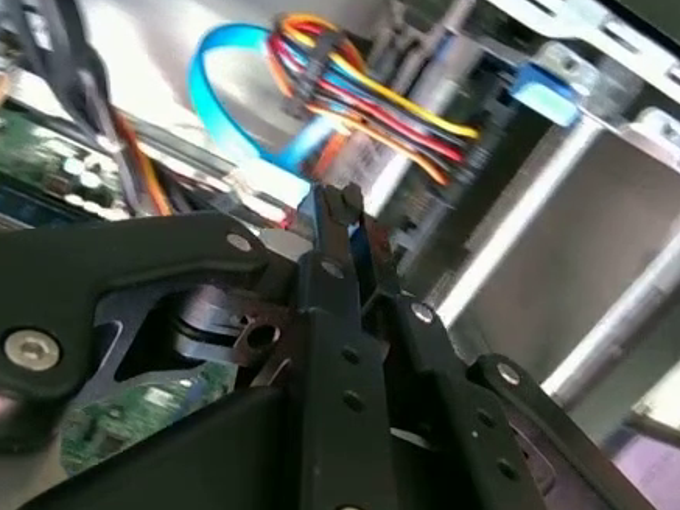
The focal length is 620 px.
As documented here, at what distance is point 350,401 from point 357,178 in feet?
0.45

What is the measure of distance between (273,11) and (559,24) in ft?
0.59

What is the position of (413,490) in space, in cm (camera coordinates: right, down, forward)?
(1.0, 3.2, 8.3)

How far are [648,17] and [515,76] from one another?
3.3 cm

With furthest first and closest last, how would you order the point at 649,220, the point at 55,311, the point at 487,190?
1. the point at 649,220
2. the point at 487,190
3. the point at 55,311

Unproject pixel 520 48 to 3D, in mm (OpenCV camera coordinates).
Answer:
(48, -55, 169)

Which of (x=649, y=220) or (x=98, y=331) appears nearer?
(x=98, y=331)

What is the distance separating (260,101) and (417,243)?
0.524ft

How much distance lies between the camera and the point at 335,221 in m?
0.14

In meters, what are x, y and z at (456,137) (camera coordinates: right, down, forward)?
(0.031, -0.031, 0.169)

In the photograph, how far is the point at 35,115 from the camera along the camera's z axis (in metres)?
0.29

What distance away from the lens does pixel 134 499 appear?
62 millimetres

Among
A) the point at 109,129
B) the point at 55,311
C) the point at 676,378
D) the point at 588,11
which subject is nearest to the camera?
the point at 55,311

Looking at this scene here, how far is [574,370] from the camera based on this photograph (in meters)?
0.20

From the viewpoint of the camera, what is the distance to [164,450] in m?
0.07

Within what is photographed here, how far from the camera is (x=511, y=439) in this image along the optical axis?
0.09m

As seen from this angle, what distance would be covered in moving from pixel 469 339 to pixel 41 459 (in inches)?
9.58

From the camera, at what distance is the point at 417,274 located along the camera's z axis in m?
0.19

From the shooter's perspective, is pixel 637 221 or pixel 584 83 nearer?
pixel 584 83

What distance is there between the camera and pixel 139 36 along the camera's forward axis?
0.967 ft

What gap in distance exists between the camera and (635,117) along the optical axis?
174 mm

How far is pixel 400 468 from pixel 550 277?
0.19m

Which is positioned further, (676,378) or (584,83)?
(676,378)
